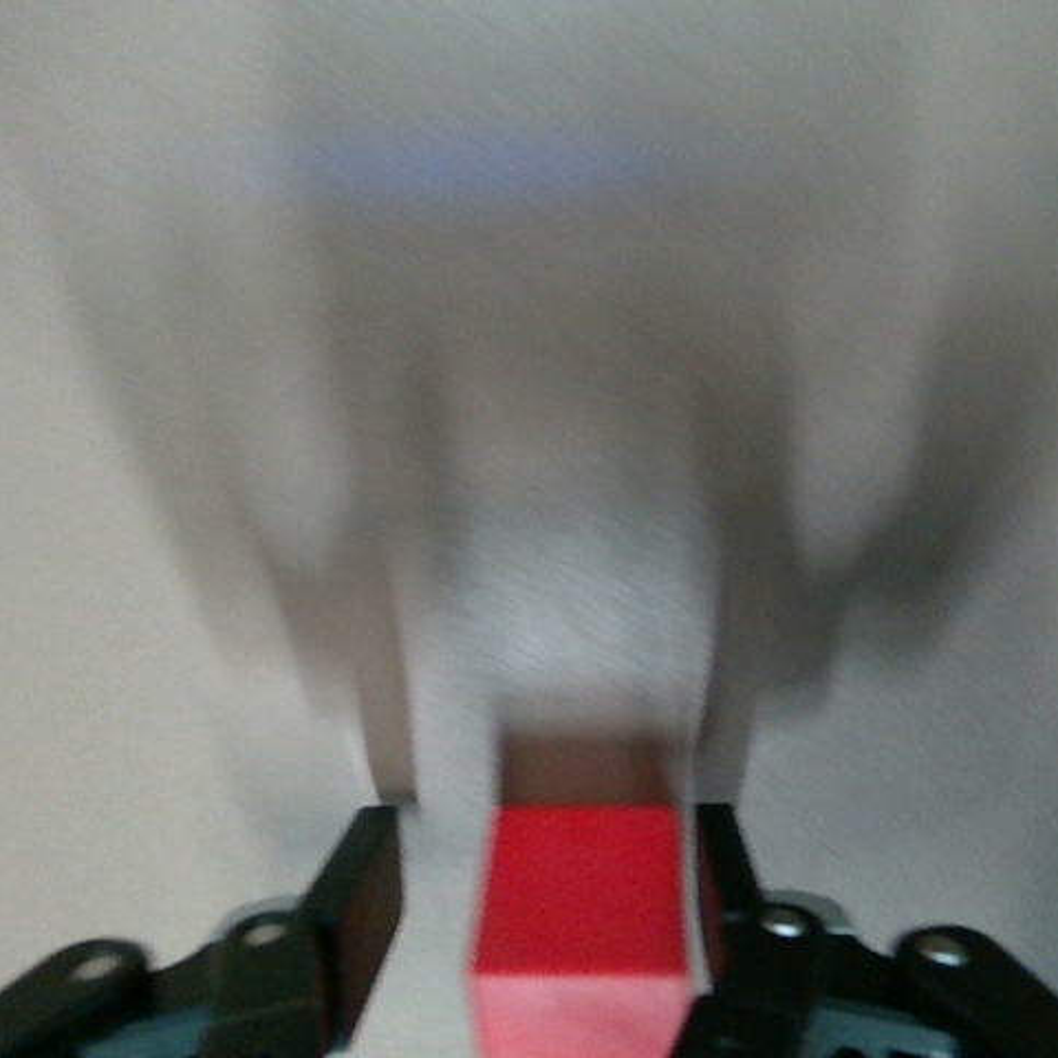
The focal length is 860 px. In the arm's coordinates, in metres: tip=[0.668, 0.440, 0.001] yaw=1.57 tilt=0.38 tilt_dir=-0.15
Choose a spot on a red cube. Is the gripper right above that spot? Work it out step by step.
Red cube: pixel (580, 893)
Where the gripper would land: (546, 842)
Gap right in the image ≈ 0.008 m
Gap up in the image ≈ 0.012 m, after correcting for the viewing angle (in raw pixels, the point is below the landing spot)
Image right, in the arm's axes = (cos(yaw), sin(yaw)) = (cos(1.57), sin(1.57)) = (0.001, 1.000)
Image up, in the arm's axes = (-sin(yaw), cos(yaw)) = (-1.000, 0.001)
Move = gap right × image right + gap up × image up = 0.008 × (0.001, 1.000) + 0.012 × (-1.000, 0.001) = (-0.012, 0.008) m
Goal = tip + move = (0.668, 0.440) + (-0.012, 0.008) = (0.656, 0.448) m
Length of the move = √((-0.012)² + 0.008²) = 0.014 m
Lined up (within 0.02 m)? 0.014 < 0.02, so yes
